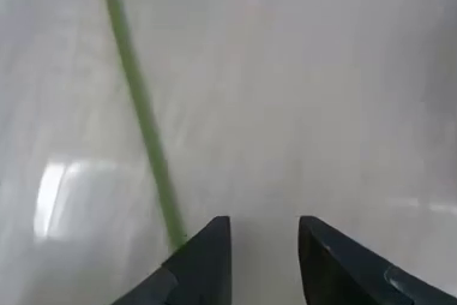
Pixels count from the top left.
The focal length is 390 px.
To center the bare green stem seen at (136, 94) on the tool axis, the gripper moves 41 millimeters left and 34 millimeters up.
Counting only the direction the gripper points, the bare green stem seen at (136, 94) is ahead of the jaw tips by 34 millimeters.
